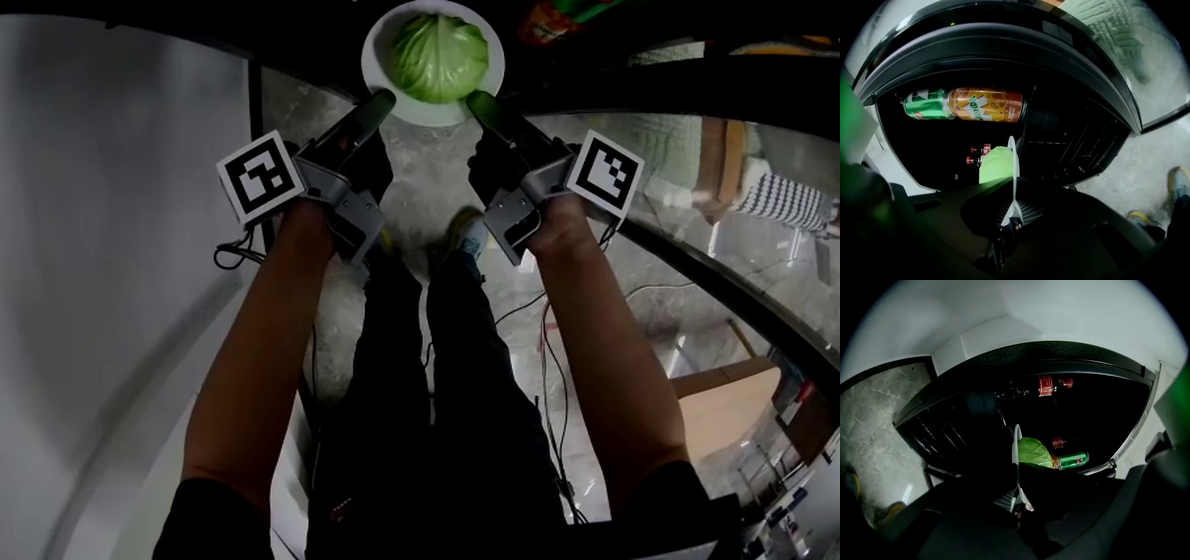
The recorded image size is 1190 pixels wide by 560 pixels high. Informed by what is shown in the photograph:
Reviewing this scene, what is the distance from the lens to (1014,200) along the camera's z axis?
0.320ft
